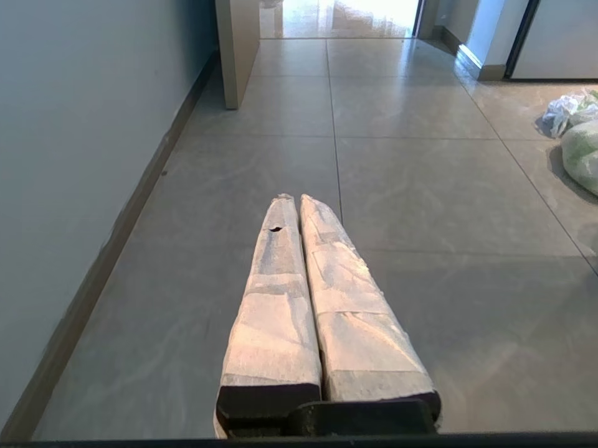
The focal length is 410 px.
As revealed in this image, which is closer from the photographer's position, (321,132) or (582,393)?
(582,393)

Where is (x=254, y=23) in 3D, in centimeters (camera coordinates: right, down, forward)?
(-24.7, -108.4, 218.7)

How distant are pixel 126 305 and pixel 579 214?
1.26 metres

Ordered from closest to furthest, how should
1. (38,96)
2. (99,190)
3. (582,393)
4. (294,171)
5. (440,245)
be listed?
(38,96)
(582,393)
(99,190)
(440,245)
(294,171)

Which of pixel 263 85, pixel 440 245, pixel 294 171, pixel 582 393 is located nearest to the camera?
pixel 582 393

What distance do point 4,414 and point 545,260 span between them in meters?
1.23

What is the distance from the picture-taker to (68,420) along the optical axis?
2.333 ft

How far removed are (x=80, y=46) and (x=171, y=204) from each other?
1.663 feet

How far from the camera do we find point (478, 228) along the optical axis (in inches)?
46.21

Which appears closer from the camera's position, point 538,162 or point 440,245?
point 440,245

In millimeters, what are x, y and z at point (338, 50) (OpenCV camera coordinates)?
(214, -981, 2328)

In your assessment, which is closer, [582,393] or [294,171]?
[582,393]

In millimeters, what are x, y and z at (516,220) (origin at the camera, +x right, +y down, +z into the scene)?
(611, -9, 1208)

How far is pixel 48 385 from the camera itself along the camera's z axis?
28.93 inches

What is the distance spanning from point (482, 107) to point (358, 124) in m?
0.56

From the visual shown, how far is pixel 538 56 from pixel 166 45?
5.263 ft

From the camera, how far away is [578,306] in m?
0.98

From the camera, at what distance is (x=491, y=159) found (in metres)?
1.46

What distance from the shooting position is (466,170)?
139.7 cm

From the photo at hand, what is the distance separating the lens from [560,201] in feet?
4.21

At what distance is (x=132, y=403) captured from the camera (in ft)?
2.44

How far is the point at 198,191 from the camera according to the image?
1267 millimetres

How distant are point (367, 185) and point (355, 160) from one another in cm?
14.8
